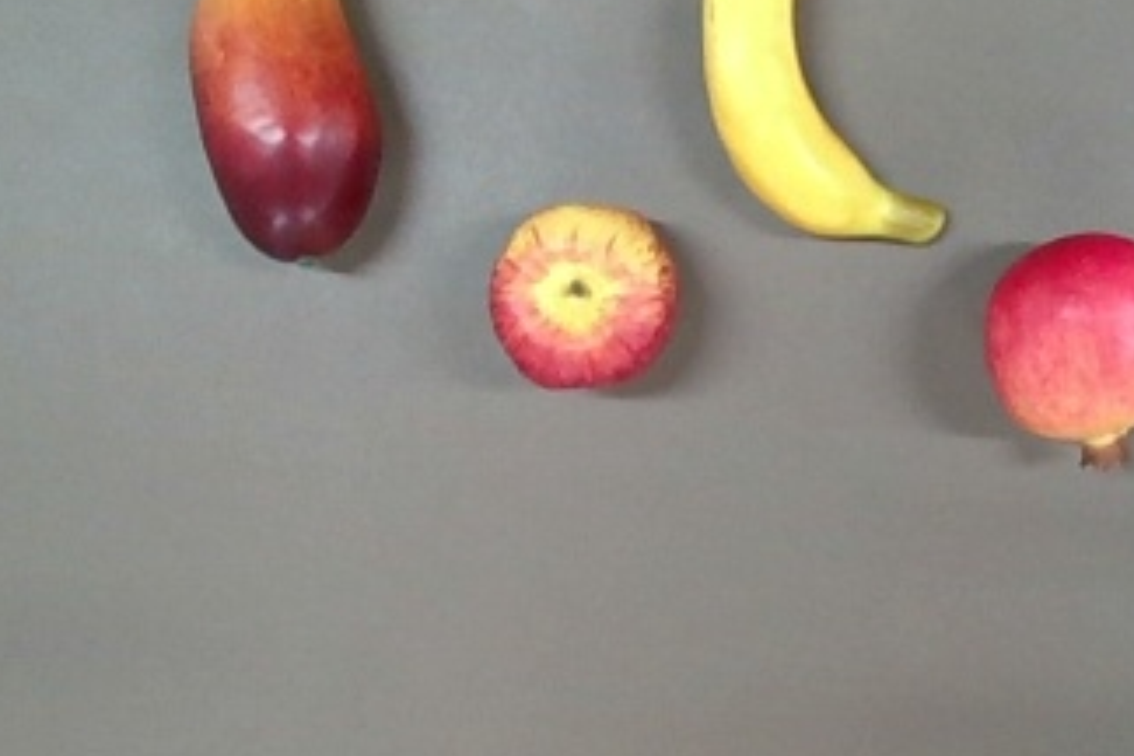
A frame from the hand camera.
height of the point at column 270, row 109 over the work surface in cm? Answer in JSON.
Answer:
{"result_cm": 5}
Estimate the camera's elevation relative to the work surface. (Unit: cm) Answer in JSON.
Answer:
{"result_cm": 57}
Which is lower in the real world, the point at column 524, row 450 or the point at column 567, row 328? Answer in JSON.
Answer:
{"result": "point at column 524, row 450"}
